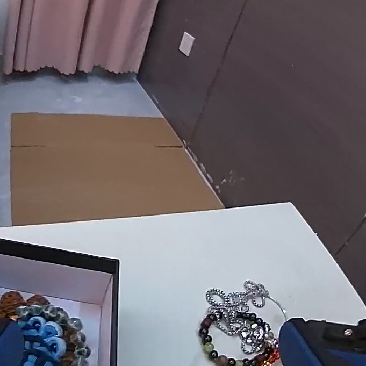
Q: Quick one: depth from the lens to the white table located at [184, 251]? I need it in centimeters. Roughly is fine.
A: 31 centimeters
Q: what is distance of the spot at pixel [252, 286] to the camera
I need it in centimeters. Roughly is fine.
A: 31 centimeters
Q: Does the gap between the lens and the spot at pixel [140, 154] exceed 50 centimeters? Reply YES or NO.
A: YES
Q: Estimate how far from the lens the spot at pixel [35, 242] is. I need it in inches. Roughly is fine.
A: 10 inches
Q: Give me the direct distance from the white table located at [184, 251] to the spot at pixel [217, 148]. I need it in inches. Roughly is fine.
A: 35 inches
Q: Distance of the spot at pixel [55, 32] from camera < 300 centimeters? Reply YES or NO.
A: YES
